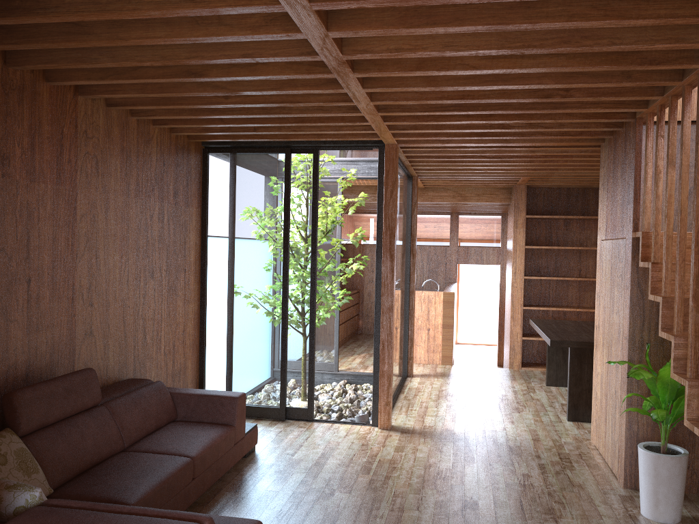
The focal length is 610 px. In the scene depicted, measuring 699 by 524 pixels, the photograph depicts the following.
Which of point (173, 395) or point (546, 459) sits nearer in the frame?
point (173, 395)

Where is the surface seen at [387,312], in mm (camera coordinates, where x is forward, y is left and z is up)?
(4863, -225, -381)

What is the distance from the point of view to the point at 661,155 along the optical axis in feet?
11.1

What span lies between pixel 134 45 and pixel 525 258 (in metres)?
6.06

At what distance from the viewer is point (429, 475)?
154 inches

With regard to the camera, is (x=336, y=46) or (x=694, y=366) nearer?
(x=336, y=46)

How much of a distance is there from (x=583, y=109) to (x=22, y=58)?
3.00 m

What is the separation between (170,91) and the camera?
3380mm

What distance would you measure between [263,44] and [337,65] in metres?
0.35

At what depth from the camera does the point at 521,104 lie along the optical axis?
3.60 m

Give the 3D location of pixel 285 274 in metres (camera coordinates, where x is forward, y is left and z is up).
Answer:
(5.02, 0.61, -0.08)

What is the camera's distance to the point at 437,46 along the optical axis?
2.57m

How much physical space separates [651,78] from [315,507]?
2.85m

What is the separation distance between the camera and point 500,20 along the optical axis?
7.40ft

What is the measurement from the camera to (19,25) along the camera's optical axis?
2.60 m

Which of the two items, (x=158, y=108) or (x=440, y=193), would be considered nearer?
(x=158, y=108)

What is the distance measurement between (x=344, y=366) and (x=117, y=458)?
440cm

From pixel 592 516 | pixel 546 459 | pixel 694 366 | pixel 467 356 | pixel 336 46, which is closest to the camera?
pixel 336 46

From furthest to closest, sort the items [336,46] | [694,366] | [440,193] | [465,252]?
[465,252], [440,193], [694,366], [336,46]

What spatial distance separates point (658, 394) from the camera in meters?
3.33

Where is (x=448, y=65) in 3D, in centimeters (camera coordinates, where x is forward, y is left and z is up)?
(284, -42, 94)

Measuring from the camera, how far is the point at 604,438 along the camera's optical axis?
4.29 metres

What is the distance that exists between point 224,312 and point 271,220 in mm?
883
